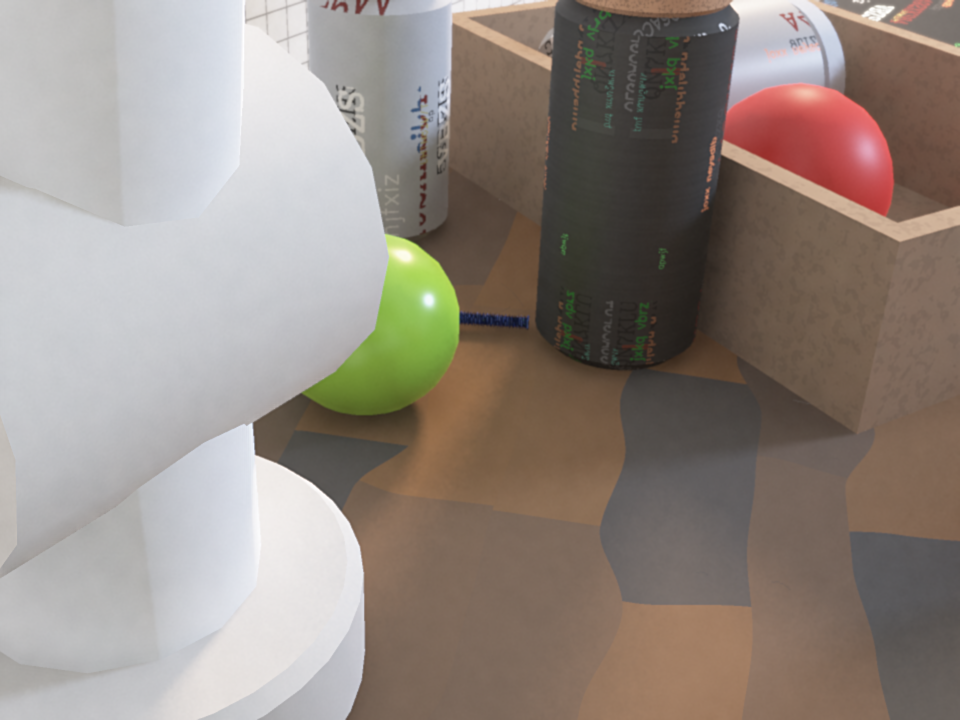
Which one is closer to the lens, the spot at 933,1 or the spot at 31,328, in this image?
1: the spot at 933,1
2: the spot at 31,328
2
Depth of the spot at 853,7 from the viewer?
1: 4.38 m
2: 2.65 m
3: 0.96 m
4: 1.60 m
3
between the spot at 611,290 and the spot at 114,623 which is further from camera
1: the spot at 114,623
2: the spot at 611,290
2
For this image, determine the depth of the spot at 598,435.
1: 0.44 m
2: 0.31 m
1
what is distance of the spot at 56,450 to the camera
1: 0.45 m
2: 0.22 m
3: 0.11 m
2
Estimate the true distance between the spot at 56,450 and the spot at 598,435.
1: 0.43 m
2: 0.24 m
2
